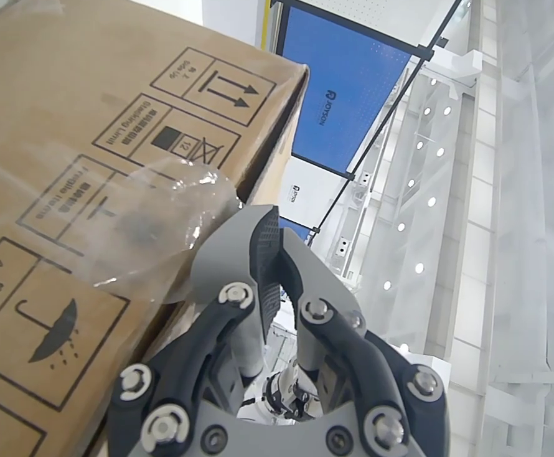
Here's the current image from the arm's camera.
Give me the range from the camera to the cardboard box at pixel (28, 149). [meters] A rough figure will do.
~0.11 m.
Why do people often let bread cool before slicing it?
Cooling lets the inside set, so the bread slices cleanly instead of turning gummy.
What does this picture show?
A robot gripper is next to a brown cardboard box with a piece of clear plastic on it, in a bright indoor space.
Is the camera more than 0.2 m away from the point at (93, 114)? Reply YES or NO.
NO.
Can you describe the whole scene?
A grey and black gripper reaches in from the bottom of the view, beside a large brown cardboard box printed with handling symbols and partly covered by clear plastic. Behind it are blue and white panels in dark frames. The background is a bright, mostly white indoor space with round lights.
